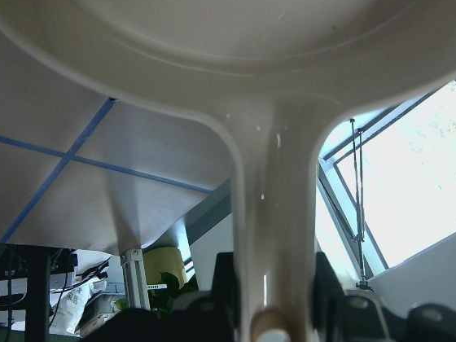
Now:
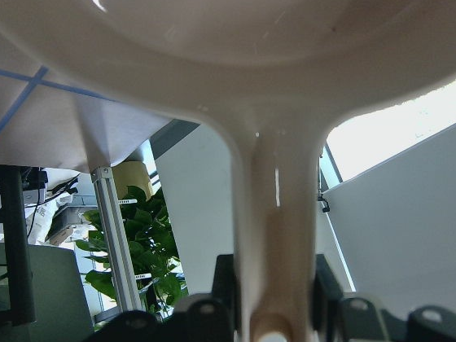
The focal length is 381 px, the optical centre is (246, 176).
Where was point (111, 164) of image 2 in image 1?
[142, 245]
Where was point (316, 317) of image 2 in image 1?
on the gripper
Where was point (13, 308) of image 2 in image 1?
out of view
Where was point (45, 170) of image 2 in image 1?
[75, 253]
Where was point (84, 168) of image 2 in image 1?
[114, 249]
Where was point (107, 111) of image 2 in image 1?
[139, 189]
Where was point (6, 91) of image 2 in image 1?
[38, 167]
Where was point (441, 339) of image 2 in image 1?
on the gripper
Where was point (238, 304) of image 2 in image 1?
moved
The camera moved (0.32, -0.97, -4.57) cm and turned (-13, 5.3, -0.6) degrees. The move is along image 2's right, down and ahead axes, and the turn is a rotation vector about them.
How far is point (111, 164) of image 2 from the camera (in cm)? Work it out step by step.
Match in image 1: (142, 245)
Lens distortion: small
Without the rotation = (142, 245) rotated by (13, -5.3, 0.6) degrees = (105, 157)
Disparity in y = 157 - 164 = -7 px, too small to triangulate
Estimated depth ≈ 78.0 cm
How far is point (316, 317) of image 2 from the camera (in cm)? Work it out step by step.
Match in image 1: it moves with the camera, so can't triangulate
Estimated depth ≈ 14.0 cm
